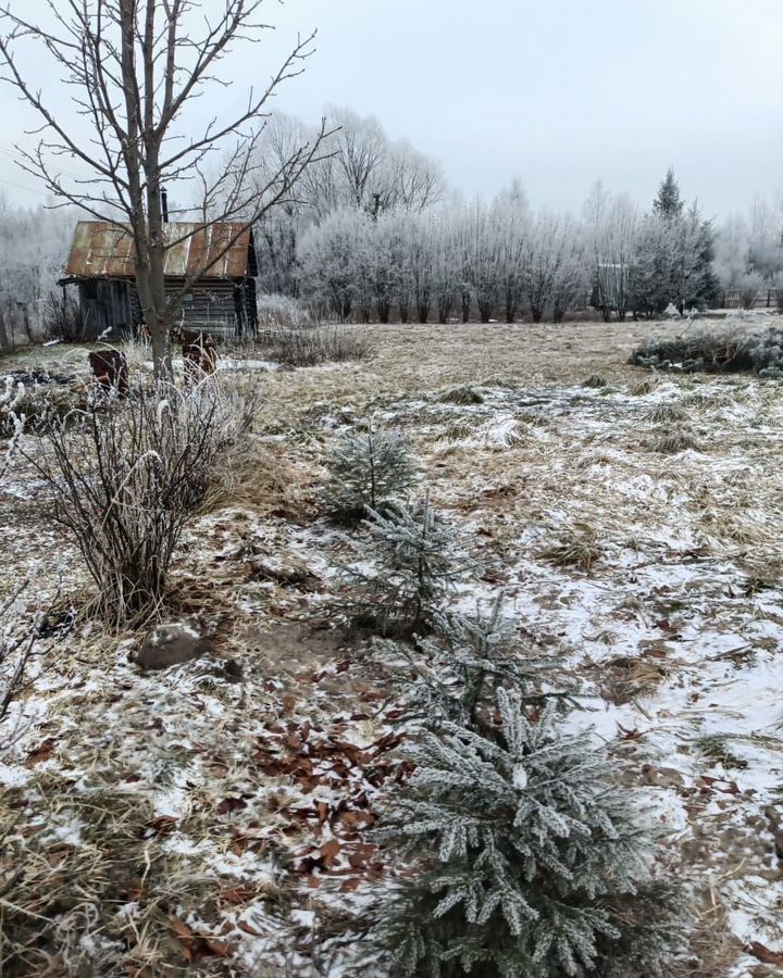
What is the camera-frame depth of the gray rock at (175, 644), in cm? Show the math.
Opposite edges: (133, 660), (207, 637)
Physical size across the line of sight ≈ 34.0 cm
Size in pixels = √((207 - 133)² + (660 - 637)²) = 77 px
Focal length ≈ 640 px
Depth = focal length × physical size / size in pixels = 640 × 34.0 / 77 = 282.6 cm
